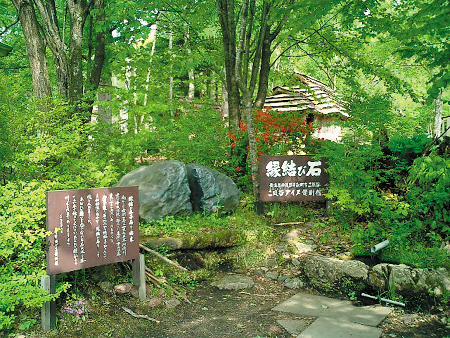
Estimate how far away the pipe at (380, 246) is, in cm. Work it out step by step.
Edges: (370, 250), (389, 241)
True size ≈ 23.7 cm
Apparent size = √((389 − 370)² + (250 − 241)²) = 21 px
Focal length ≈ 470 px
Depth = focal length × true size ÷ apparent size = 470 × 23.7 ÷ 21 = 530.4 cm
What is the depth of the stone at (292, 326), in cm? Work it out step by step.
Edges: (278, 323), (308, 324)
True size ≈ 25.5 cm
Apparent size = √((308 − 278)² + (324 − 323)²) = 30 px
Depth = focal length × true size ÷ apparent size = 470 × 25.5 ÷ 30 = 399.5 cm
